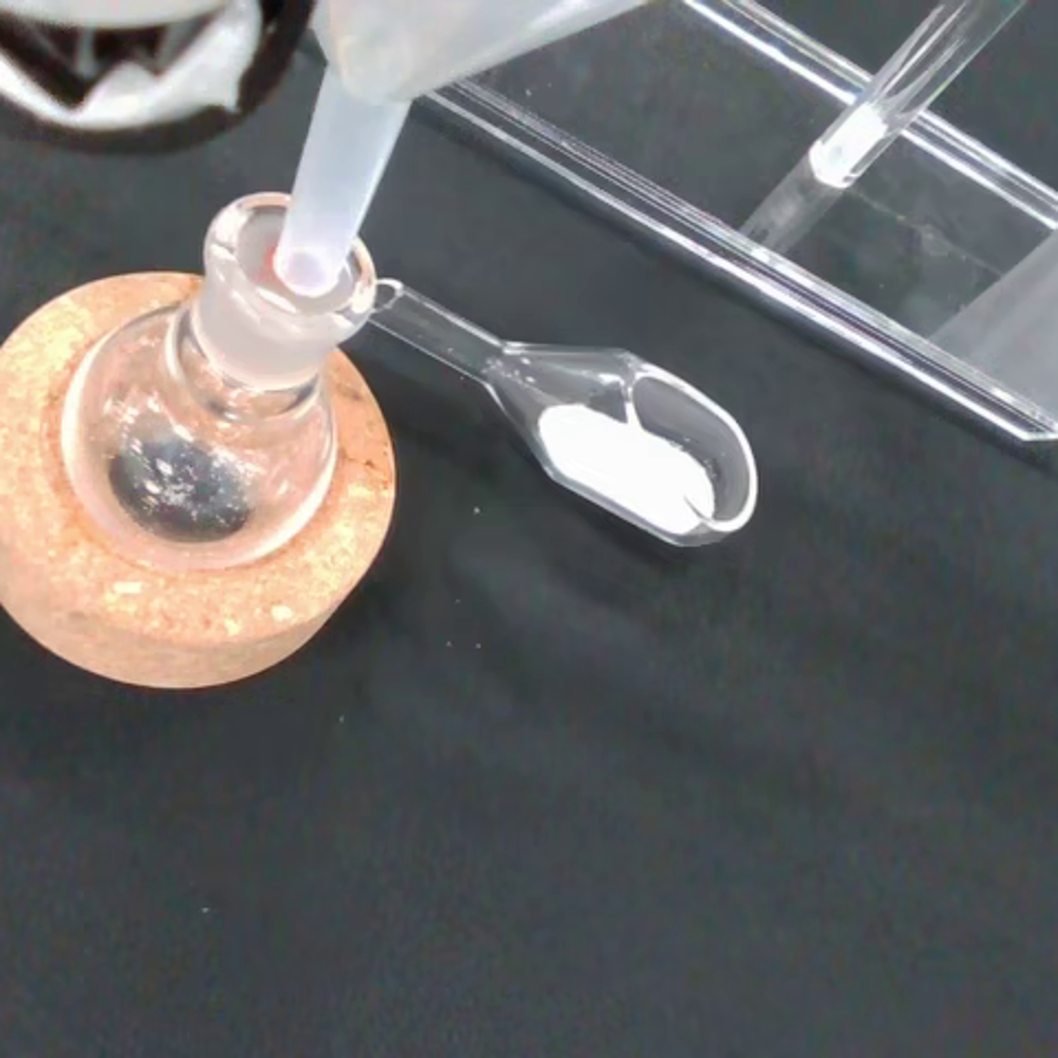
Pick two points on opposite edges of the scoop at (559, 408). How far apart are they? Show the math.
True size ≈ 2.8 cm
Opposite edges: (535, 453), (592, 349)
Size in the image = √((592 - 535)² + (453 - 349)²) = 119 px
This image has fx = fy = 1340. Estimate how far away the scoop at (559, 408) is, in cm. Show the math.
Depth = focal length × true size / size in the image = 1340 × 2.8 / 119 = 31.5 cm
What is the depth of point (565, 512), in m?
0.323
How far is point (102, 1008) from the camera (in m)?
0.239
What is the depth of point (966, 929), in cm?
32.2
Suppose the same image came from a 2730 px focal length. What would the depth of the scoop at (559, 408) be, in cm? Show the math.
Depth = focal length × true size / size in the image = 2730 × 2.8 / 119 = 64.2 cm
